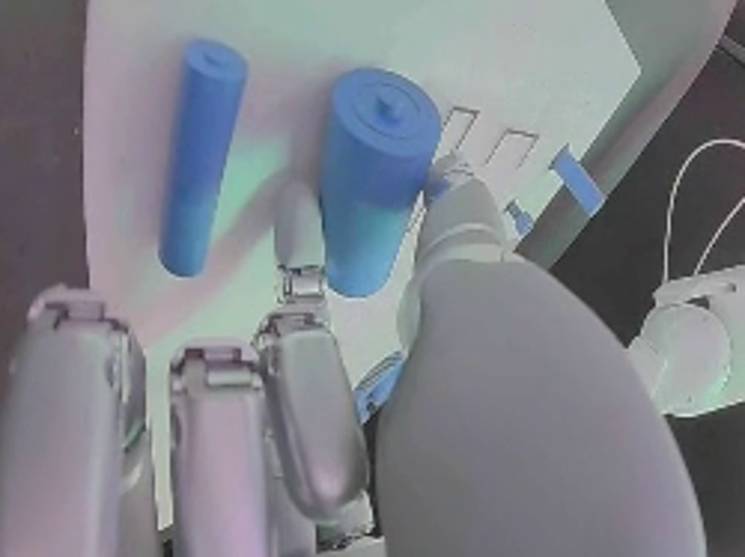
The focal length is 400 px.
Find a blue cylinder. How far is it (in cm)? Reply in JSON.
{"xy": [213, 78], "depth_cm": 6.9}
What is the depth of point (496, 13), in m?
0.131
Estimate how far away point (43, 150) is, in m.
0.069
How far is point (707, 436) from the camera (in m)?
0.767
